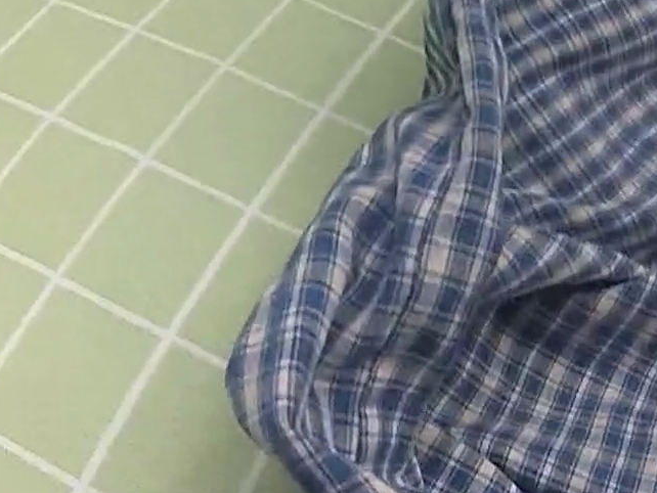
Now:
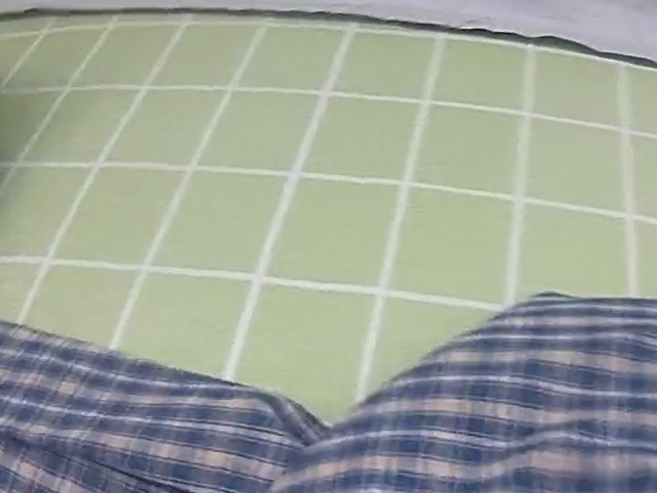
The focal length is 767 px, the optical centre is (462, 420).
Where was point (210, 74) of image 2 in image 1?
out of view
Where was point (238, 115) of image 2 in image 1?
out of view
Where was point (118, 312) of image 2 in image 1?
out of view
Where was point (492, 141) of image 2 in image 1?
out of view
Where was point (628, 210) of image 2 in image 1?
out of view
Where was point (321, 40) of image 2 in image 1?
out of view
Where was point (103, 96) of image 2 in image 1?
out of view
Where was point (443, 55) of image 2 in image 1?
out of view
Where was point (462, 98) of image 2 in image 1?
out of view
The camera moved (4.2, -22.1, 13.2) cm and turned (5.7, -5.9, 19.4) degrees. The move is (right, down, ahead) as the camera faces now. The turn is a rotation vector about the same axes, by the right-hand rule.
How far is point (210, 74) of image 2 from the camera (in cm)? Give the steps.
Match in image 1: out of view, so can't triangulate
Depth ≈ 27.3 cm
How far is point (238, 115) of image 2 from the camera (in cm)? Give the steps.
Match in image 1: out of view, so can't triangulate
Depth ≈ 26.1 cm
